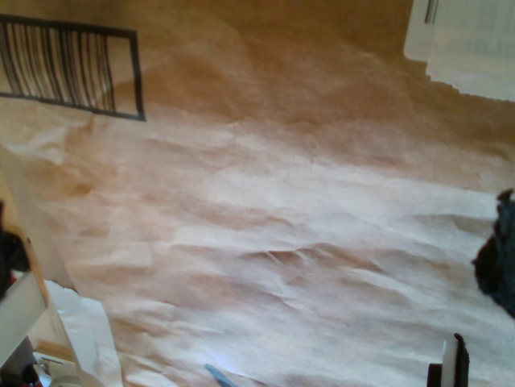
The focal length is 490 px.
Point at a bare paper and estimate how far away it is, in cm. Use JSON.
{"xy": [282, 241], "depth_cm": 26.4}
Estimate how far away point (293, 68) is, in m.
0.180
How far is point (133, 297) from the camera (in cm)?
34.5
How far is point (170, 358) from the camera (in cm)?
38.1
